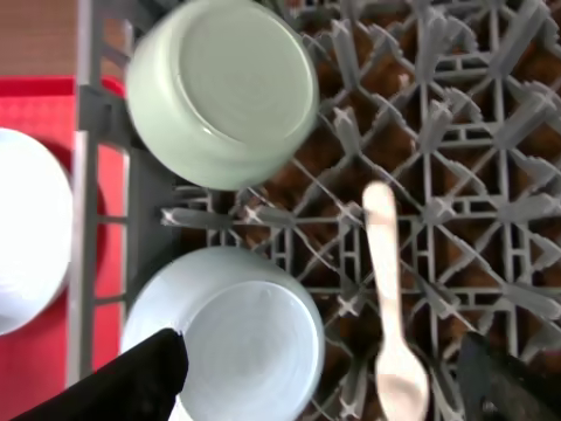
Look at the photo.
[request] Suppose you drive the end effector forward by 10 cm. Would you still come up short of the red serving tray at 6,368?
[A] Yes
[B] No
[reply] [A] Yes
[request] How far above or below the gripper's pointing line does the red serving tray at 6,368 sit in the in-hand camera?
[A] 20.0 cm down
[B] 20.0 cm up
[reply] [A] 20.0 cm down
[request] need to line the fingers up with the red serving tray at 6,368, which way, left or right?
[A] left
[B] right
[reply] [A] left
